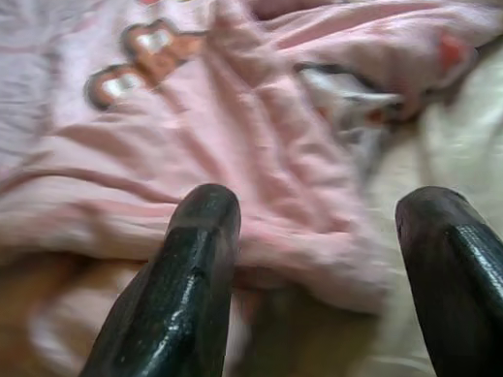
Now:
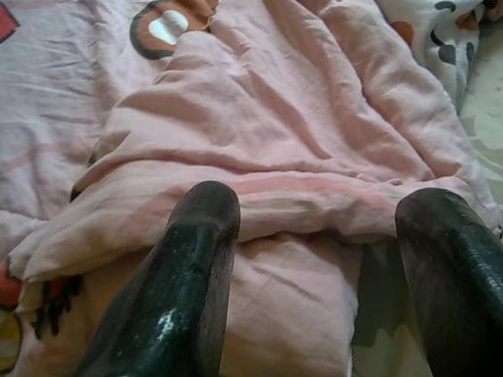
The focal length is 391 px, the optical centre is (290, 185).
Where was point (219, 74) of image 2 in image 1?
[154, 124]
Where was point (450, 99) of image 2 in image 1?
[353, 172]
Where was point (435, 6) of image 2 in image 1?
[350, 99]
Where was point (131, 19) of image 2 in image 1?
[89, 76]
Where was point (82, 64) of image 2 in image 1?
[31, 104]
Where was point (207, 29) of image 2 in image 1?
[155, 90]
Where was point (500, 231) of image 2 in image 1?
[385, 287]
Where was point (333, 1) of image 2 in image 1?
[265, 83]
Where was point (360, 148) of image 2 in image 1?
[268, 201]
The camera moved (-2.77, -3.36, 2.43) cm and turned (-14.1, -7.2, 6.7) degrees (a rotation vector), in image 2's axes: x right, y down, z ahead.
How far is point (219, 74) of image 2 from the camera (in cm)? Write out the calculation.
Match in image 1: (154, 124)
Lens distortion: small
With the camera's turn undone = (154, 124) rotated by (14.1, 7.2, -6.7) degrees = (188, 38)
Shift in y = 38 − 74 = -36 px
Pixels from centre = 38 − 185 = -147 px
Depth = (focal length × move down − pixels from centre × move ahead) ÷ shift = (391 × (-3.36) − (-147) × 2.43) ÷ (-36) = (-1313.76 − (-357.21)) ÷ (-36) = -956.55 ÷ (-36) = 26.6 cm
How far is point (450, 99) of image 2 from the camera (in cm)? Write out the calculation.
Match in image 1: (353, 172)
Lens distortion: small
With the camera's turn undone = (353, 172) rotated by (14.1, 7.2, -6.7) degrees = (401, 60)
Shift in x = 401 − 450 = -49 px
Pixels from centre = 401 − 290 = 111 px
Depth = (focal length × move right − pixels from centre × move ahead) ÷ shift = (391 × (-2.77) − 111 × 2.43) ÷ (-49) = (-1083.07 − 269.73) ÷ (-49) = -1352.8 ÷ (-49) = 27.6 cm
